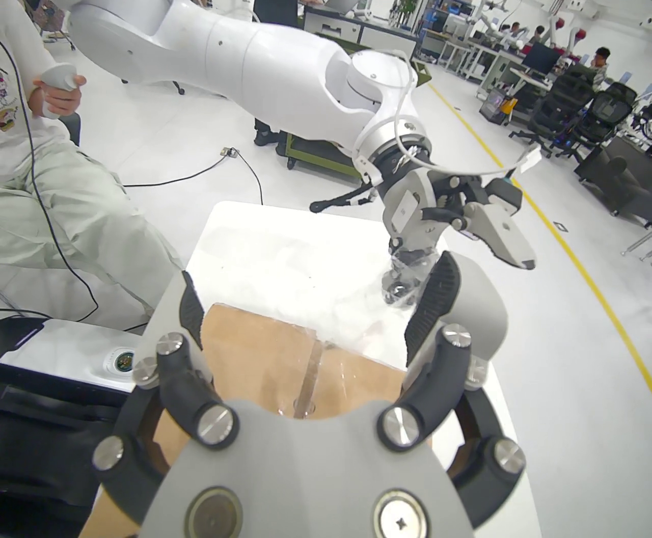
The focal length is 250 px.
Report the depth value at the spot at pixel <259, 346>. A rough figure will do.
Roughly 24 cm
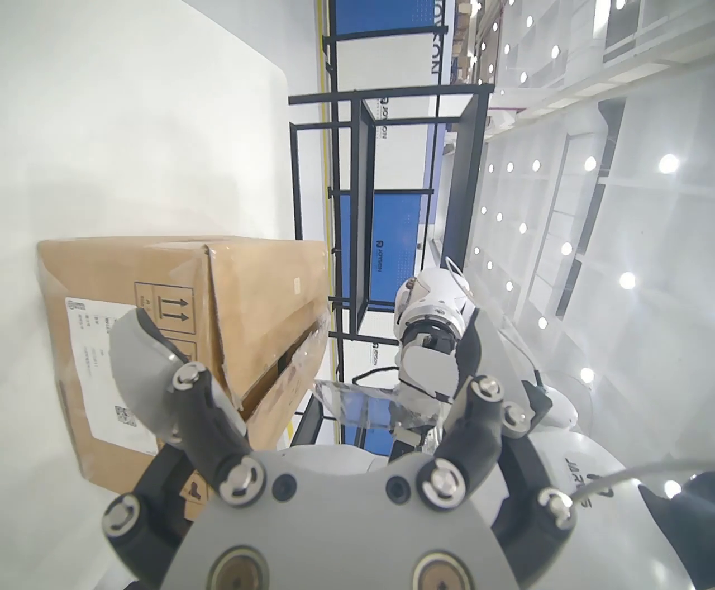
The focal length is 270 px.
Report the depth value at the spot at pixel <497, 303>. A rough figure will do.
Roughly 529 cm
